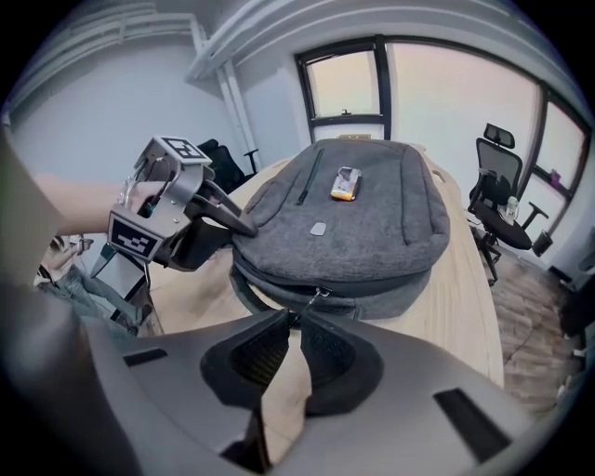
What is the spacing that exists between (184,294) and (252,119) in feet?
6.76

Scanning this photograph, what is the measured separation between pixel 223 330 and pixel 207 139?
2.17 m

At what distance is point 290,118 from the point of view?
4.062 feet

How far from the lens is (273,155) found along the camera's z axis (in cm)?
167.8

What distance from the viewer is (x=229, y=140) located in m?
1.58

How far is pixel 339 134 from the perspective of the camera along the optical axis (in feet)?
4.37

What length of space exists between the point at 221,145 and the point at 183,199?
6.593 ft

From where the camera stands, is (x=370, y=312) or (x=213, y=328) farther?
(x=370, y=312)

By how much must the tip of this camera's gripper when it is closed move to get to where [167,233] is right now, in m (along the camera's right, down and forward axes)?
(-0.117, -0.061, 0.000)

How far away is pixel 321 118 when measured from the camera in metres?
1.29

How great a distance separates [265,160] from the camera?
178.0 centimetres

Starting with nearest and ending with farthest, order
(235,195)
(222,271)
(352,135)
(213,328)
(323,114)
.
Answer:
1. (213,328)
2. (222,271)
3. (235,195)
4. (352,135)
5. (323,114)

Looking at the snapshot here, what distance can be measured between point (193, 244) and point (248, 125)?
1947 mm

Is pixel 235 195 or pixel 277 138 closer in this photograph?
pixel 235 195

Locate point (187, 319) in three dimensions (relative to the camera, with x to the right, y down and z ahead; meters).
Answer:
(-0.175, 0.124, 0.173)

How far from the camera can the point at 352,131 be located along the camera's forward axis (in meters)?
1.24

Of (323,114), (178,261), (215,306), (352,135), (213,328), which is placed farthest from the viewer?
(323,114)

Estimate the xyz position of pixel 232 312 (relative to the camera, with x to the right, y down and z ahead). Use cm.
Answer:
(-8.9, 9.9, 17.4)

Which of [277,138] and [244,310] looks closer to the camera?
[244,310]

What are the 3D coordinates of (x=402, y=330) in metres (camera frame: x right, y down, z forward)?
(0.113, 0.095, 0.115)

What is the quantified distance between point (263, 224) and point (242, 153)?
6.770 feet

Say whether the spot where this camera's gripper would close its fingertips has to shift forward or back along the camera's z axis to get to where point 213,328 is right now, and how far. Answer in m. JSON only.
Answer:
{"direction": "back", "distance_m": 0.041}

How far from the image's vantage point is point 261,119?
135.7 centimetres

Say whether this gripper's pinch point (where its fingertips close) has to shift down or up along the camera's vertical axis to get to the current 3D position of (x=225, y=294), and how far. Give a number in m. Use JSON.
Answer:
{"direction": "down", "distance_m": 0.028}

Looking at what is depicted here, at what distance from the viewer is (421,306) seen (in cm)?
12.4

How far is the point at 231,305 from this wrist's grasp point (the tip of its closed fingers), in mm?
122

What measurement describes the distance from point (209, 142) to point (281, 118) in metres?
0.93
